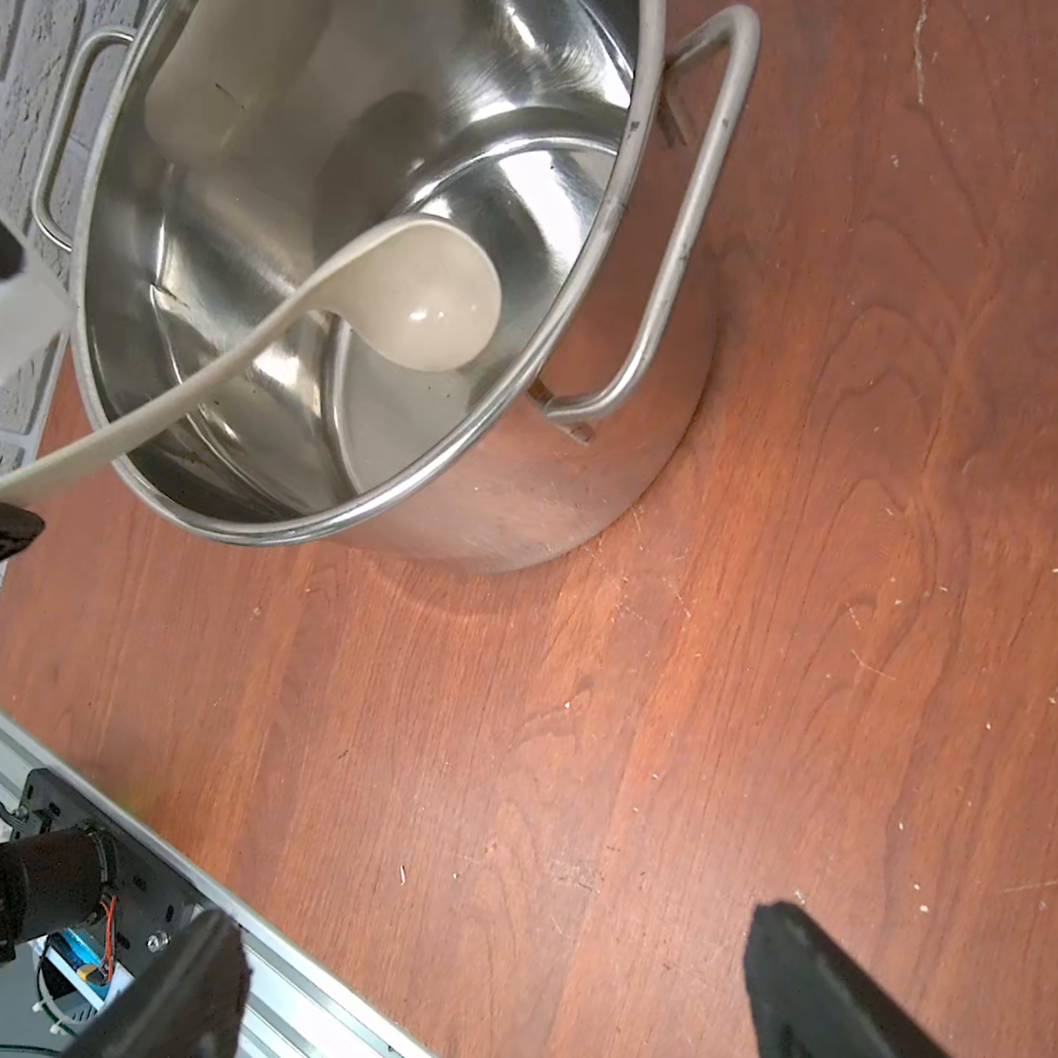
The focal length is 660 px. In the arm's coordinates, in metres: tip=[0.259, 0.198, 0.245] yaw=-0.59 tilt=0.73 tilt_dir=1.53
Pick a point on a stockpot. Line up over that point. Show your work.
Stockpot: at (489, 507)
Going straight down, the gripper lands at: (719, 761)
Gap right in the picture: about -0.070 m
Gap up in the picture: about 0.097 m
Picture right, in the arm's axes = (cos(yaw), sin(yaw)) = (cos(-0.59), sin(-0.59)) = (0.831, -0.556)
Picture up, in the arm's axes = (-sin(yaw), cos(yaw)) = (0.556, 0.831)
Move = gap right * picture right + gap up * picture up = -0.070 * (0.831, -0.556) + 0.097 * (0.556, 0.831) = (-0.004, 0.120) m
Target = tip + move = (0.259, 0.198) + (-0.004, 0.120) = (0.255, 0.318) m
Length of the move = sqrt((-0.004)^2 + 0.120^2) = 0.120 m
Already lined up (within 0.02 m)? 0.120 >= 0.02, so no
